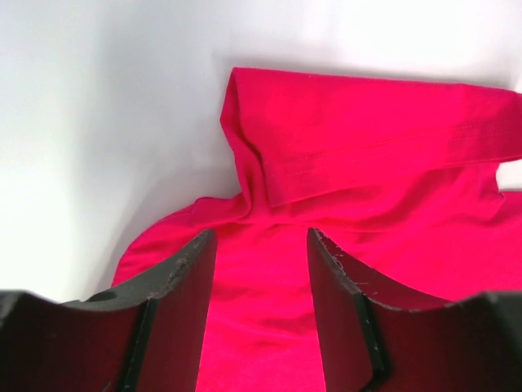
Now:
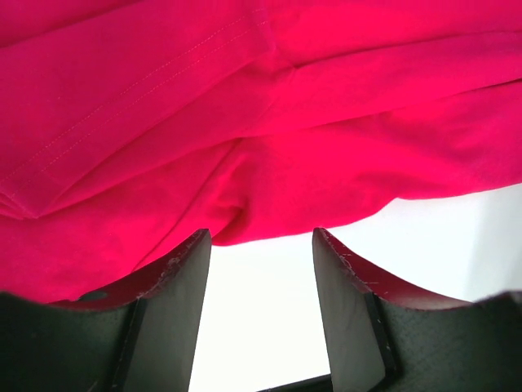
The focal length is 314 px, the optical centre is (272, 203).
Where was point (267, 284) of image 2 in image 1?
out of view
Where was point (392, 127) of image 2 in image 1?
out of view
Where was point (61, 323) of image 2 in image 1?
on the gripper
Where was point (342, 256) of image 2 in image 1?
on the gripper
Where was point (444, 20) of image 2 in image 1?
out of view
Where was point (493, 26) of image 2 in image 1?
out of view
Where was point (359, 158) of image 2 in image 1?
out of view
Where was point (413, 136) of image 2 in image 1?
out of view
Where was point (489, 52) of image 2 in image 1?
out of view
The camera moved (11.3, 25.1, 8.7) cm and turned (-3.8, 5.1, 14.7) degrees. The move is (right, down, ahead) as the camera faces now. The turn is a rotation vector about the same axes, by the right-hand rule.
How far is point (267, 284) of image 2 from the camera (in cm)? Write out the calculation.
Same point in image 1: out of view, so can't triangulate
Depth by eye ≈ 26.2 cm
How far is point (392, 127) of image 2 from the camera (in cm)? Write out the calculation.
Same point in image 1: out of view, so can't triangulate
Depth by eye ≈ 23.8 cm
